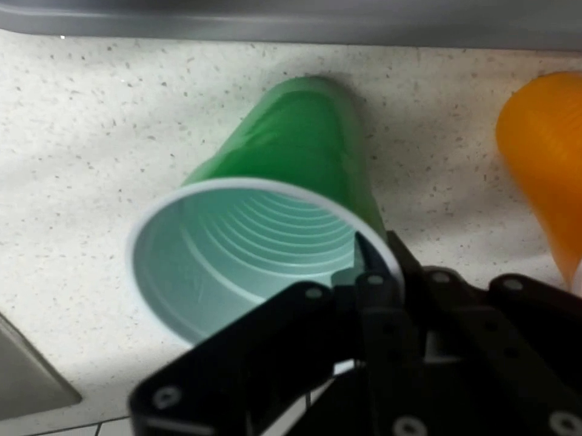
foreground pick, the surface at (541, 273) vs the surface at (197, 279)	the surface at (197, 279)
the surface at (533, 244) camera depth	0.297 m
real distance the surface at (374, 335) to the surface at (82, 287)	0.280 m
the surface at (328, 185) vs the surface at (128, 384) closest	the surface at (328, 185)
